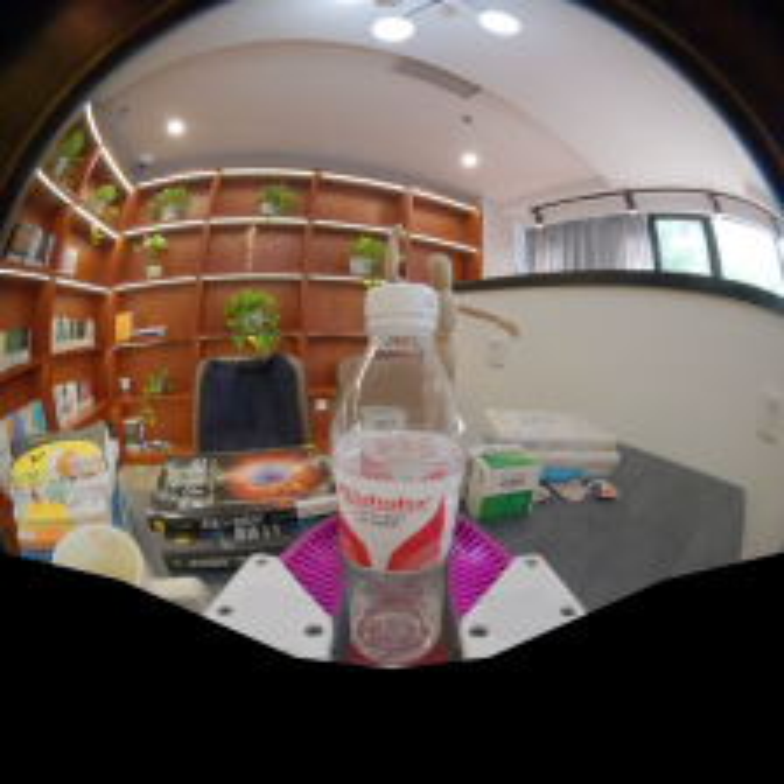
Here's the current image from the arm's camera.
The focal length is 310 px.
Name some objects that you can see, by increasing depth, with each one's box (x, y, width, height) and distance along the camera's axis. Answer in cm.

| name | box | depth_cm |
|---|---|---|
| black book | [161, 522, 143, 52] | 22.4 |
| black book | [147, 448, 189, 84] | 30.5 |
| wooden mannequin | [427, 252, 91, 130] | 34.3 |
| green and white box | [466, 448, 76, 74] | 34.3 |
| white book | [483, 410, 133, 42] | 45.9 |
| dark office chair | [192, 354, 120, 98] | 81.9 |
| green potted plant | [133, 234, 35, 42] | 151.0 |
| green potted plant | [259, 182, 35, 35] | 178.9 |
| green potted plant | [140, 368, 35, 59] | 179.4 |
| green potted plant | [224, 290, 56, 64] | 190.1 |

